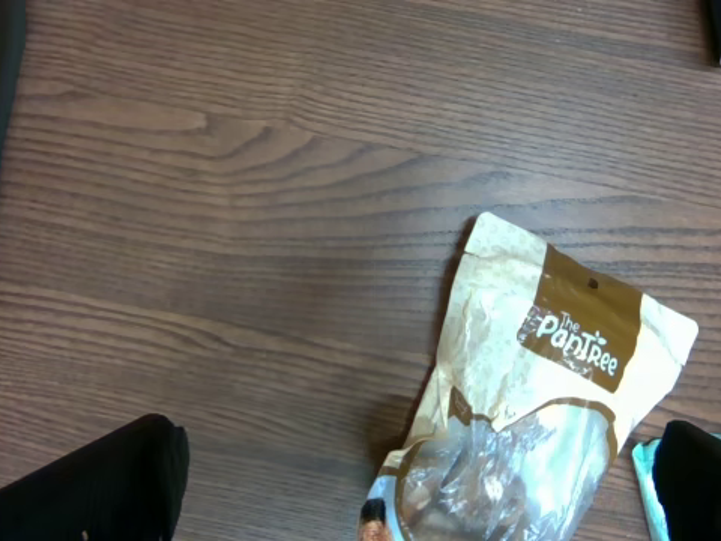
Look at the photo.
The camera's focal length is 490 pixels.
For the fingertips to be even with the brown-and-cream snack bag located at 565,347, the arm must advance 14.4 cm.
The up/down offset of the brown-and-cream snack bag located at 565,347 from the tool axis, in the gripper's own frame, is 7.8 cm down.
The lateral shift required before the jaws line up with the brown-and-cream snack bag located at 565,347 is 8.2 cm to the right.
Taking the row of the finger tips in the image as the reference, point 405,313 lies above it.
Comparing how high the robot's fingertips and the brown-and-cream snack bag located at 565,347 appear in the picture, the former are lower.
